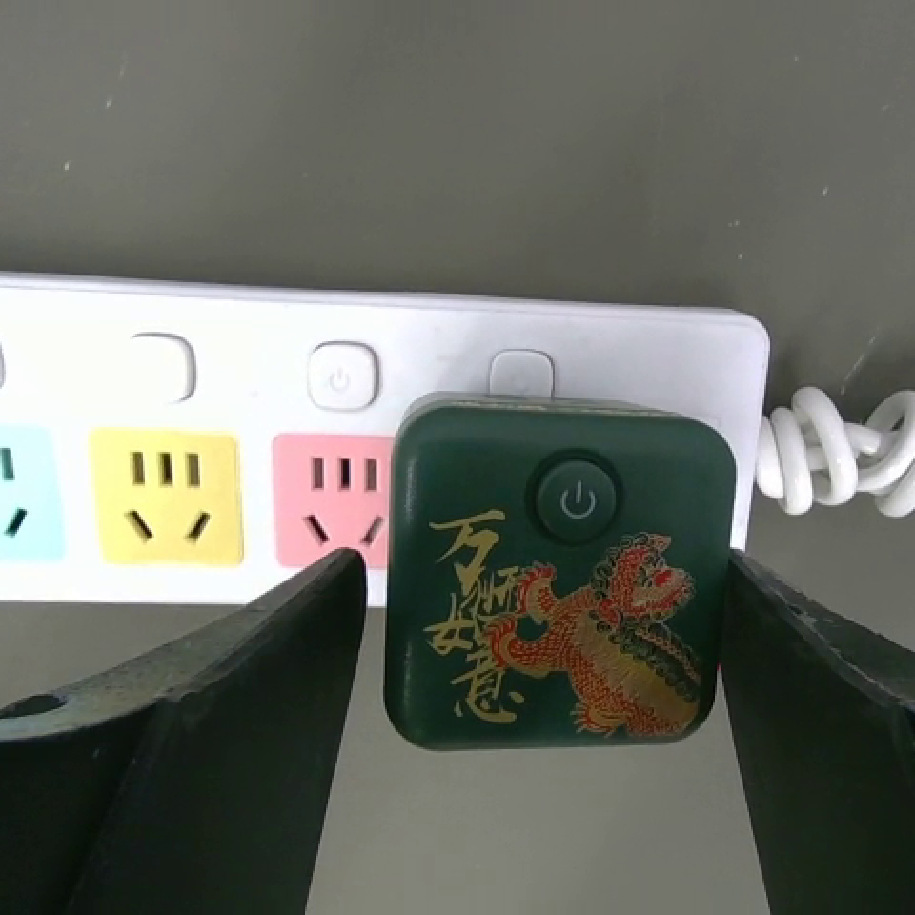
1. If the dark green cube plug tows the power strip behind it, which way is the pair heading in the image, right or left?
Right.
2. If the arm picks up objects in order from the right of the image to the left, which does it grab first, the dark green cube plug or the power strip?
The dark green cube plug.
